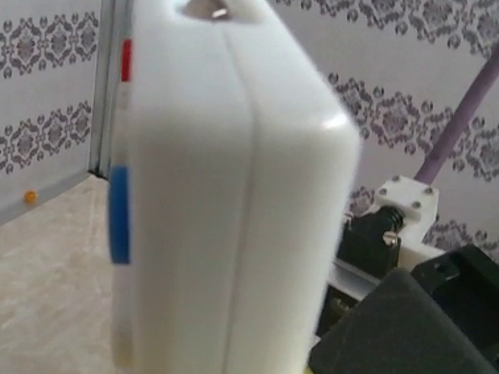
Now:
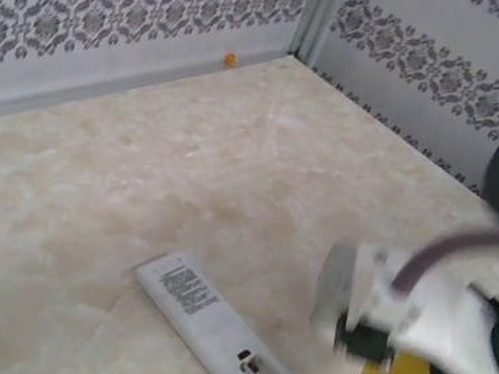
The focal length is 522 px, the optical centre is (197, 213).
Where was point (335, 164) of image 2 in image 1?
hidden
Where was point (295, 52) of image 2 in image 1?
[95, 169]
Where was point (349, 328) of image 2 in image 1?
moved
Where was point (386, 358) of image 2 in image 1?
moved
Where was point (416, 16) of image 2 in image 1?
hidden
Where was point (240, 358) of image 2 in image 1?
out of view
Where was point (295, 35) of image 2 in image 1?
[90, 152]
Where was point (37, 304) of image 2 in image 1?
out of view
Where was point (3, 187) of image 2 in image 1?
out of view
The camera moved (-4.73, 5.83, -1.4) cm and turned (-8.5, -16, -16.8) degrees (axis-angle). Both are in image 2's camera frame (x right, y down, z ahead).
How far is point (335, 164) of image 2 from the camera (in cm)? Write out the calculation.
In image 1: hidden, so can't triangulate
Estimated depth: about 63.2 cm
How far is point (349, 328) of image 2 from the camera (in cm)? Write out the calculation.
In image 1: it moved, so can't triangulate
Estimated depth: about 20.7 cm
